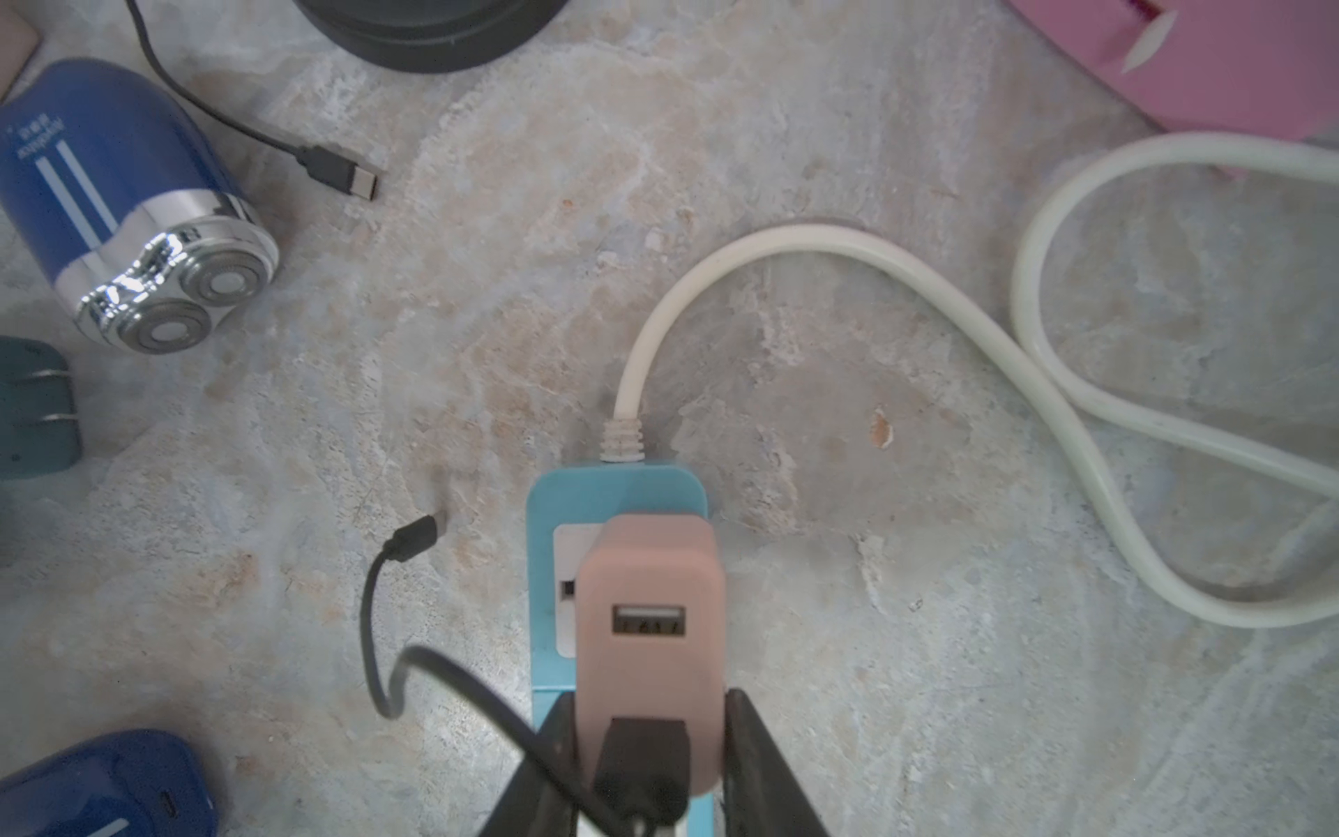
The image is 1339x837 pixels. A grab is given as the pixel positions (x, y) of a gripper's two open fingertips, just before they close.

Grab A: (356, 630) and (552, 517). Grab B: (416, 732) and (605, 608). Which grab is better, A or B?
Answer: B

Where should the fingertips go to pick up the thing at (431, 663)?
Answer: [[439, 616], [489, 752]]

